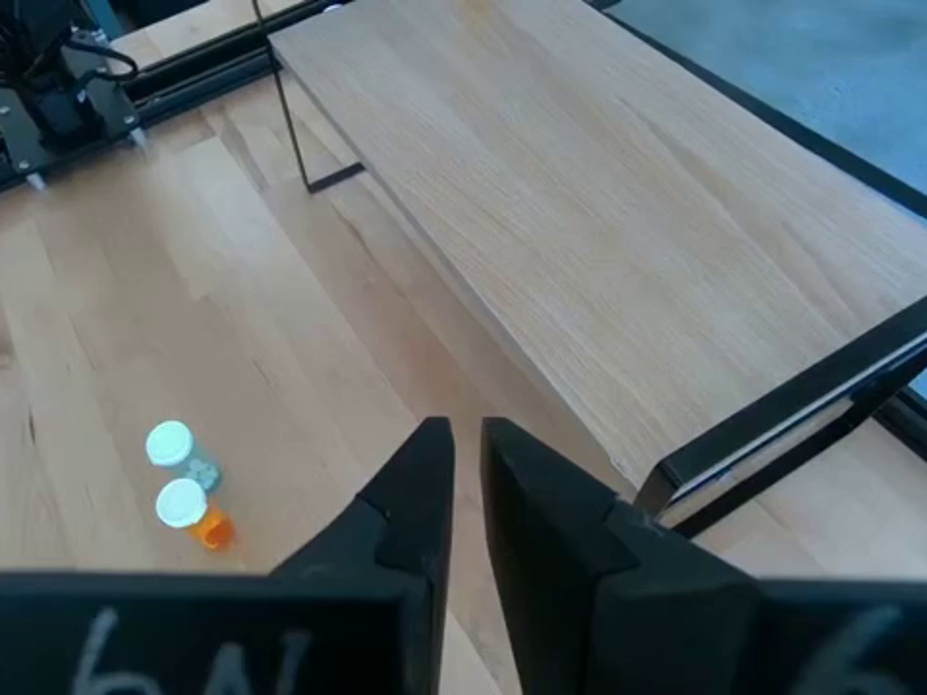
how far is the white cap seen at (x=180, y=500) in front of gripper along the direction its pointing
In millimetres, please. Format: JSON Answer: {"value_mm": 198}
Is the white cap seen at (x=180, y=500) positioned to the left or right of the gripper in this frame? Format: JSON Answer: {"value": "left"}
